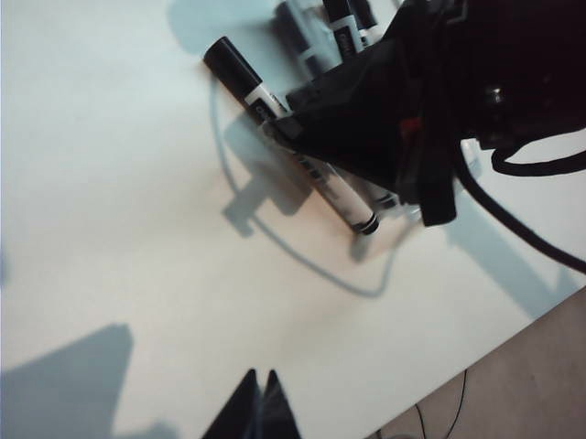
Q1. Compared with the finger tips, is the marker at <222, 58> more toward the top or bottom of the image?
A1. Top

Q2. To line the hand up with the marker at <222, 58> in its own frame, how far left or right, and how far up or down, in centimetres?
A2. Left: 3.5 cm; up: 4.6 cm

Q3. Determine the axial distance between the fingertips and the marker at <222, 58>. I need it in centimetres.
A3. 17.7 cm

